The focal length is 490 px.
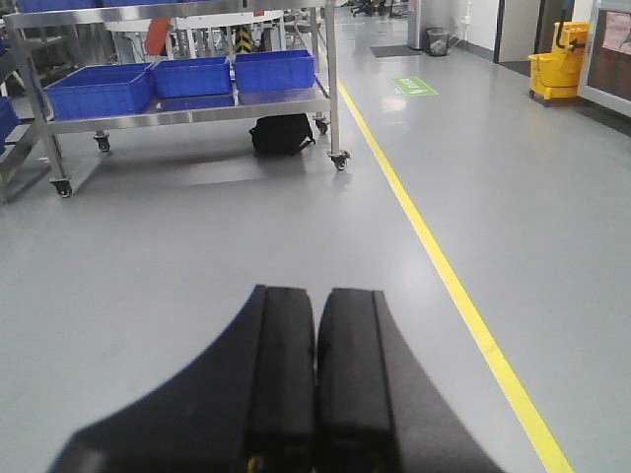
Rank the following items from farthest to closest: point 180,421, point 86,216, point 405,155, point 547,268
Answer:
1. point 405,155
2. point 86,216
3. point 547,268
4. point 180,421

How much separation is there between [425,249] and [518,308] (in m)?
0.417

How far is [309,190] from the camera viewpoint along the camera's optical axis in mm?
2376

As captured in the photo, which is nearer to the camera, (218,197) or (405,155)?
(218,197)

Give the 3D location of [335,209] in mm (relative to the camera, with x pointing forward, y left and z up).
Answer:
(2180, -124, 25)

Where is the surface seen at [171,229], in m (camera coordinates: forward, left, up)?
(2.116, 0.593, -0.062)

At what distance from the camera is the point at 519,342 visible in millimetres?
1378

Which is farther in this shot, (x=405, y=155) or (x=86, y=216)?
(x=405, y=155)

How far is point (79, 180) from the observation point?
2.700m

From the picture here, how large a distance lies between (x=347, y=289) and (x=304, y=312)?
0.89 inches

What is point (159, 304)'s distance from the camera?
1639 mm

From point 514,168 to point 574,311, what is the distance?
1.156 m

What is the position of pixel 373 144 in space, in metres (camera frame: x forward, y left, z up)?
(2.925, -0.389, 0.423)

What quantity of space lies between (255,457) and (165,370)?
4.636 feet

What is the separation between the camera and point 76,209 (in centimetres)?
236.5

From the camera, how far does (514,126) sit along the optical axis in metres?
3.067

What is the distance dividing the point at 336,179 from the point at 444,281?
976 millimetres

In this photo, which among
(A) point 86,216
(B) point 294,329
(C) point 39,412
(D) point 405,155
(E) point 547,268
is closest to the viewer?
(B) point 294,329

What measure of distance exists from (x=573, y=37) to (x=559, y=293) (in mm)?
2378

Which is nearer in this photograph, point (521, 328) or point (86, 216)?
point (521, 328)

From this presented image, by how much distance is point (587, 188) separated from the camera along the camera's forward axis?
2233 millimetres

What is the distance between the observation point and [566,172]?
2.397m

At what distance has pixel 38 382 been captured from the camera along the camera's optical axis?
4.479 feet
